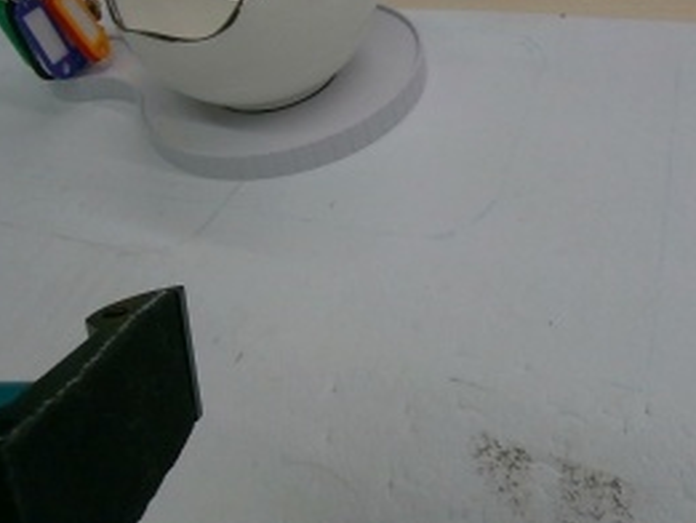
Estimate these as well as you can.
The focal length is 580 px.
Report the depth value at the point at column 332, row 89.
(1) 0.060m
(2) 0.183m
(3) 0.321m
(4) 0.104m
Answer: (3)
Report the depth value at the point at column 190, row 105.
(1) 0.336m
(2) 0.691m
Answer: (1)
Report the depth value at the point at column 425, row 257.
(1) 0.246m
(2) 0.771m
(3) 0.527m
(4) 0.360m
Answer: (1)
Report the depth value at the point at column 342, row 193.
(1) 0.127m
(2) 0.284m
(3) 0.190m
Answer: (2)
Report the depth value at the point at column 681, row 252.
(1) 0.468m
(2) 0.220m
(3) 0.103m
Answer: (2)
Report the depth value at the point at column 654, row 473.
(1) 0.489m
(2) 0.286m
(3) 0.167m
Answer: (3)
